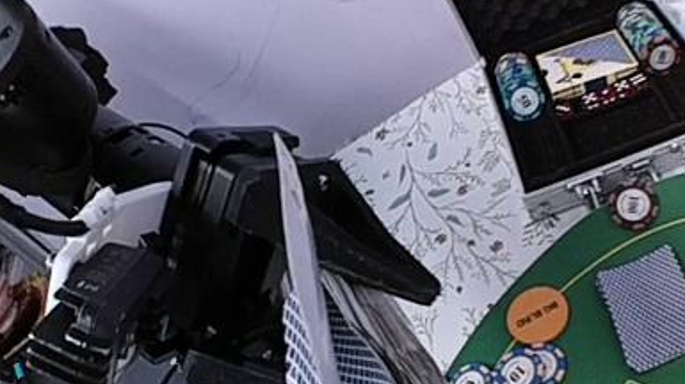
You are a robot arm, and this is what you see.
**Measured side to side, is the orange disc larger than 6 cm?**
no

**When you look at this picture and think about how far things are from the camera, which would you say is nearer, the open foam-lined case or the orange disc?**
the orange disc

